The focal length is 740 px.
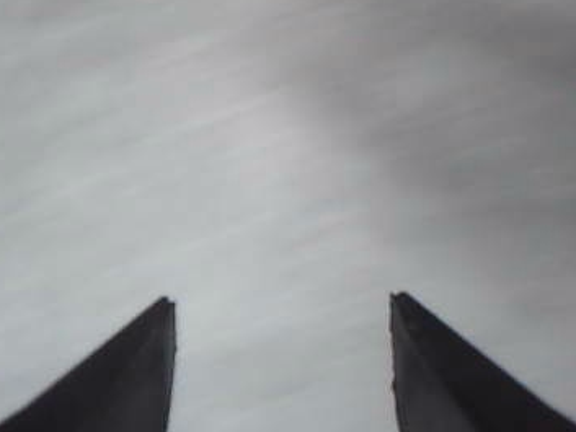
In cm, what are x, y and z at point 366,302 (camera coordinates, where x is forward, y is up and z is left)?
(20.0, -2.3, -2.1)

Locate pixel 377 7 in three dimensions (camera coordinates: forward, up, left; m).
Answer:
(0.196, 0.057, -0.024)

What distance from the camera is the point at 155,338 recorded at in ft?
0.361

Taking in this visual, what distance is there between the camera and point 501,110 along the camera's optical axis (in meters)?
0.183

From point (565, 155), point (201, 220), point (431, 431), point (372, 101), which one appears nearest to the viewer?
point (431, 431)

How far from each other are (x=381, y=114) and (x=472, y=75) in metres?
0.026

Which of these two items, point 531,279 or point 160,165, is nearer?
point 531,279

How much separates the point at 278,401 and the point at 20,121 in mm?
133

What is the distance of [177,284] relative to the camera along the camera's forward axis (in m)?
0.228

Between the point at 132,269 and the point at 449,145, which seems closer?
the point at 449,145

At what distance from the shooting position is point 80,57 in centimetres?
24.5

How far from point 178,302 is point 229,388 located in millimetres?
30

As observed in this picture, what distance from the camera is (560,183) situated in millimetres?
177

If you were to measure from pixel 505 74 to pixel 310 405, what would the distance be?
0.335ft

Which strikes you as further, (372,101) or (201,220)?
(201,220)

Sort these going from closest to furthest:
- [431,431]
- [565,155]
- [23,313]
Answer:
1. [431,431]
2. [565,155]
3. [23,313]

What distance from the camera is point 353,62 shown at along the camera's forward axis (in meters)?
0.200

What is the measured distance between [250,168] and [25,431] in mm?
138

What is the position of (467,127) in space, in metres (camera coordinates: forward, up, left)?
(0.186, 0.022, -0.046)

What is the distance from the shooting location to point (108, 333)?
23.9 cm

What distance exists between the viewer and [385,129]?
19.6 cm

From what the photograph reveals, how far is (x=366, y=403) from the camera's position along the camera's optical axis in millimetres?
201

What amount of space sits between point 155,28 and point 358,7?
7.0 centimetres
